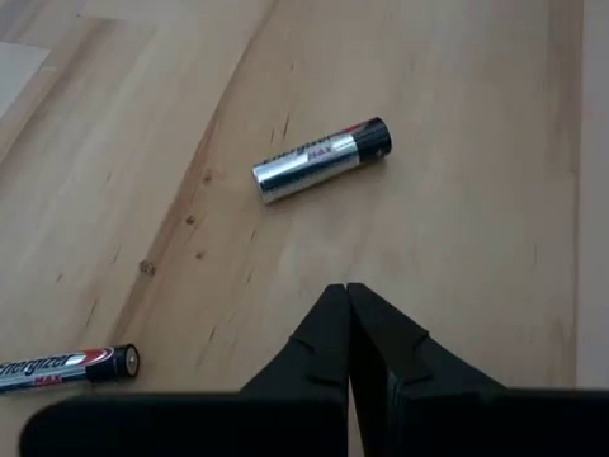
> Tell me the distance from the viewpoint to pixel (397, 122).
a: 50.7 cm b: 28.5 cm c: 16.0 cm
c
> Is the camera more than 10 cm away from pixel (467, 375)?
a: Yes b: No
b
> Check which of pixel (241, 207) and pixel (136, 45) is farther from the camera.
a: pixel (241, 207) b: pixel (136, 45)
b
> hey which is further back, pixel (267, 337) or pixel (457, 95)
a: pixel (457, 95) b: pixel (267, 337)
a
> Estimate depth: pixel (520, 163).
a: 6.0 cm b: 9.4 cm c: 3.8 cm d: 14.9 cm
d
